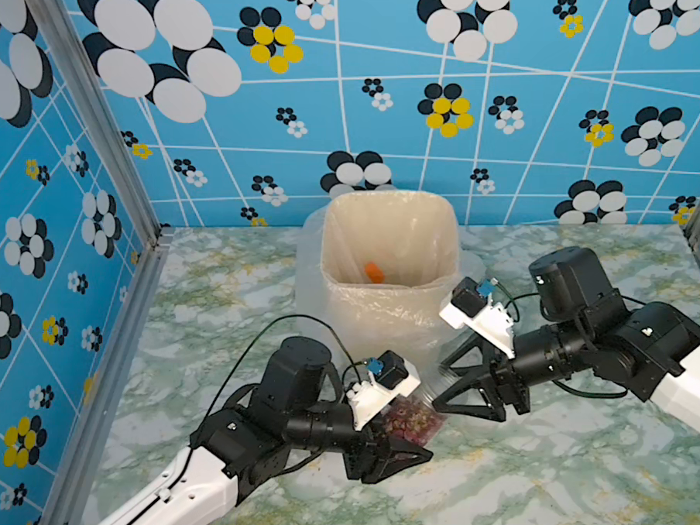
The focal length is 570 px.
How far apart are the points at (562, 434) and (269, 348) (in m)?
0.533
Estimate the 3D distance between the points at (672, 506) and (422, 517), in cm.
38.0
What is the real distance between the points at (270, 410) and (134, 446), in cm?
46.0
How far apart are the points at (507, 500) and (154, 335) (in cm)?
69.0
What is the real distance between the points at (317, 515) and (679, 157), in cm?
94.5
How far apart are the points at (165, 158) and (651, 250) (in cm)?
101.2
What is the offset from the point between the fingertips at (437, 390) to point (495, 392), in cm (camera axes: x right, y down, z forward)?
5.4, -1.3, -7.6
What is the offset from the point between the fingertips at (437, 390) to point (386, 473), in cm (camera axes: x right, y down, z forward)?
-6.0, 9.5, -0.8
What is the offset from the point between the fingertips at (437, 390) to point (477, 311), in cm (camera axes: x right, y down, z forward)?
3.6, -9.7, -7.1
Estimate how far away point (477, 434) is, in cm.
94.2
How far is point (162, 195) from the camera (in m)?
1.199
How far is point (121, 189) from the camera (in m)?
1.149
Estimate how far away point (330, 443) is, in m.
0.645
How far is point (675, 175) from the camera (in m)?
1.140
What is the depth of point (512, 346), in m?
0.620
